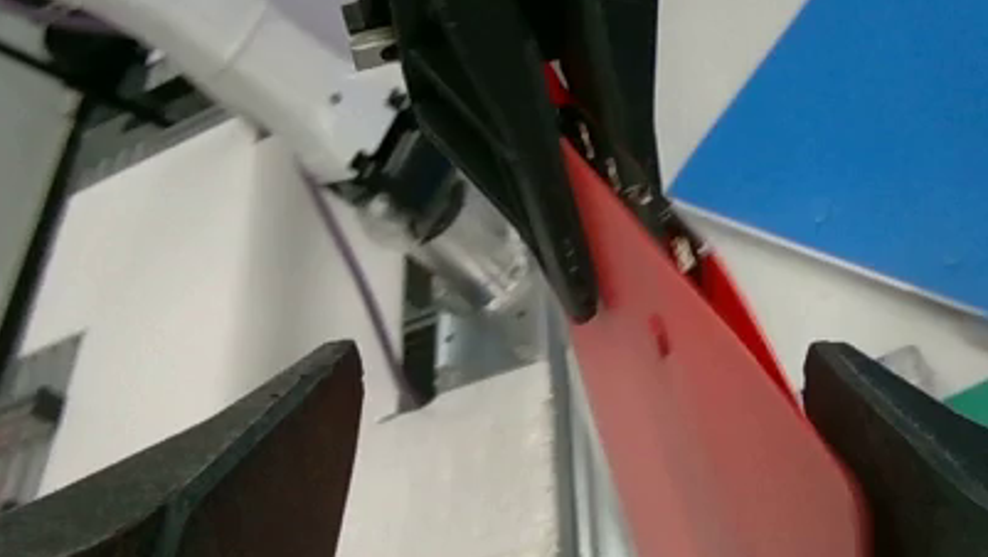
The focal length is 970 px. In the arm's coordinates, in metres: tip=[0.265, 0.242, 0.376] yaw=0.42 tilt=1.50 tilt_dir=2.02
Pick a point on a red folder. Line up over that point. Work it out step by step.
Red folder: at (737, 528)
Going straight down, the gripper lands at: (703, 481)
Offset right in the picture ≈ 0.007 m
Offset up in the picture ≈ -0.010 m
Picture right, in the arm's axes = (cos(yaw), sin(yaw)) = (cos(0.42), sin(0.42)) = (0.913, 0.408)
Picture up, in the arm's axes = (-sin(yaw), cos(yaw)) = (-0.408, 0.913)
Move = offset right × picture right + offset up × picture up = 0.007 × (0.913, 0.408) + (-0.010) × (-0.408, 0.913) = (0.010, -0.006) m
New position = tip + move = (0.265, 0.242) + (0.010, -0.006) = (0.275, 0.236) m
Distance to move = √(0.010² + (-0.006)²) = 0.012 m
Lined up before the move (within 0.02 m)? 0.012 < 0.02, so yes
